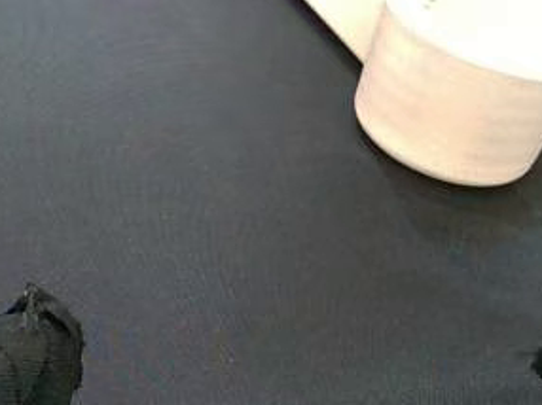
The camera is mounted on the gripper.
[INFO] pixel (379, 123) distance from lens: 0.25m
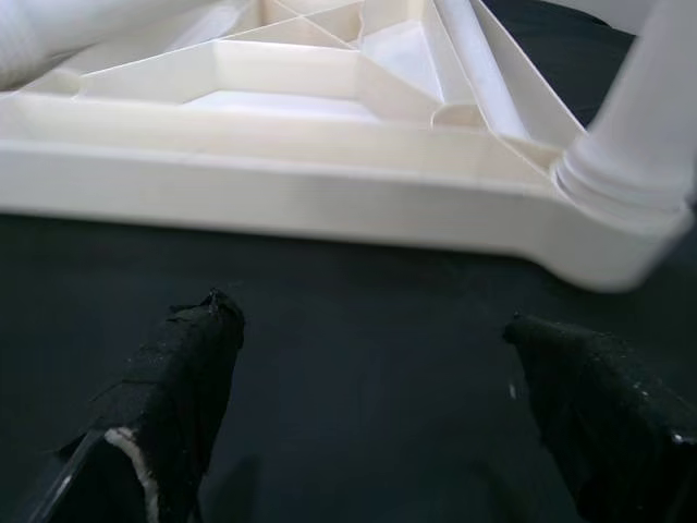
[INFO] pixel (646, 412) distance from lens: 0.06m
